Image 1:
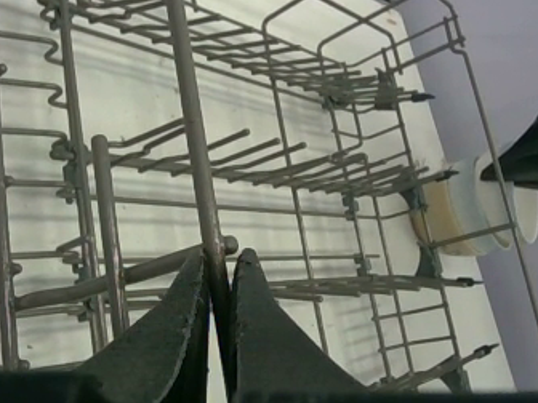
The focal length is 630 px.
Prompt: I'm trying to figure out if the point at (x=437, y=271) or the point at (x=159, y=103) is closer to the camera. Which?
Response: Going with the point at (x=159, y=103).

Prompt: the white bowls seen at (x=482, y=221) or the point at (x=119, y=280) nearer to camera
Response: The point at (x=119, y=280) is the nearer one.

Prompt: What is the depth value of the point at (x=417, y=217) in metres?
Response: 0.731 m, roughly.

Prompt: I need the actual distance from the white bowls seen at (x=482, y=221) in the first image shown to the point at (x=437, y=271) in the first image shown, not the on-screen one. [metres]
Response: Straight line: 0.074 m.

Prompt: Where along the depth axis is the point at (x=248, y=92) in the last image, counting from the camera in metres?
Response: It's about 0.567 m away.

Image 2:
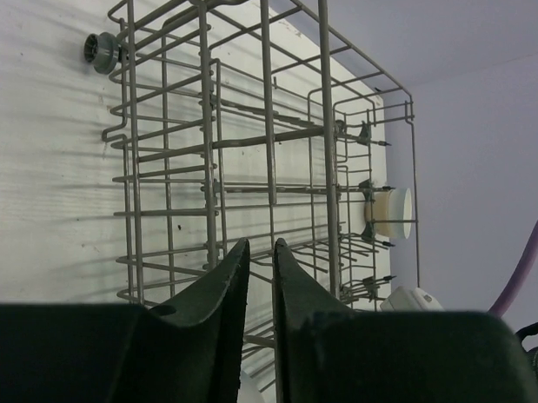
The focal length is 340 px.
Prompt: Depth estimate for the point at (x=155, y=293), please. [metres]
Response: It's 0.332 m away.

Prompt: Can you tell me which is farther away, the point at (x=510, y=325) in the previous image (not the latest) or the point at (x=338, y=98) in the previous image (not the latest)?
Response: The point at (x=510, y=325) in the previous image (not the latest) is farther.

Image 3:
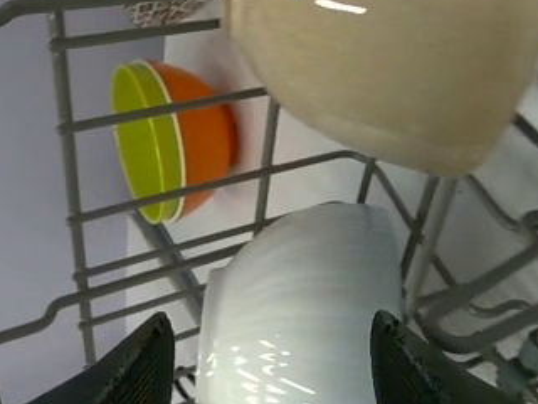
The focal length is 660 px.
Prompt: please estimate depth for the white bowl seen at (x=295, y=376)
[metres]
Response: I'd estimate 0.213 m.

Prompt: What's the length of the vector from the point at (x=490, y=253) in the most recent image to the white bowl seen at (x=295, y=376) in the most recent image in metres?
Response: Around 0.111 m.

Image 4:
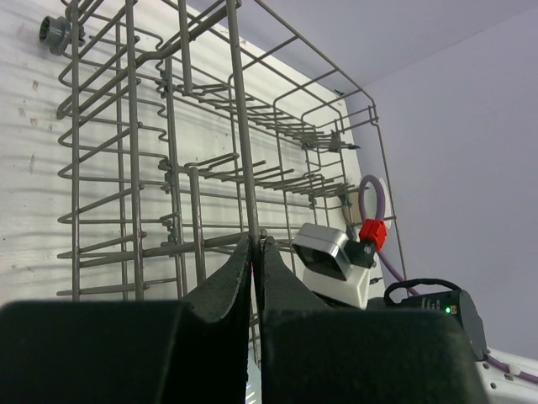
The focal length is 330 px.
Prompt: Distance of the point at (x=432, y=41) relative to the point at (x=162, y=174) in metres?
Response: Roughly 0.729 m in a straight line.

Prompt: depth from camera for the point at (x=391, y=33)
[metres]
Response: Somewhere near 0.702 m.

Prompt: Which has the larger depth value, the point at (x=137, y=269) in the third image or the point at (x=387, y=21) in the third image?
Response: The point at (x=137, y=269) in the third image, by depth.

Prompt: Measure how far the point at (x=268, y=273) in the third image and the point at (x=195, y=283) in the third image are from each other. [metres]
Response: I'd say 0.388 m.

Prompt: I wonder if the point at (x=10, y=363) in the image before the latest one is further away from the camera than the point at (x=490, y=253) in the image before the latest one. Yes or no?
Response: yes

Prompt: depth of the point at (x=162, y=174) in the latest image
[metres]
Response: Somewhere near 0.390 m.

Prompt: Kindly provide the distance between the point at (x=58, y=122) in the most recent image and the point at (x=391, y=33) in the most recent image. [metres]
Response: Looks like 0.669 m.

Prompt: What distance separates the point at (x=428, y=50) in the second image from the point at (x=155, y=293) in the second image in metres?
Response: Looks like 0.704 m.

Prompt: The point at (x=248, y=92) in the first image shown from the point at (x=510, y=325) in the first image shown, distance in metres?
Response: Close to 0.578 m.

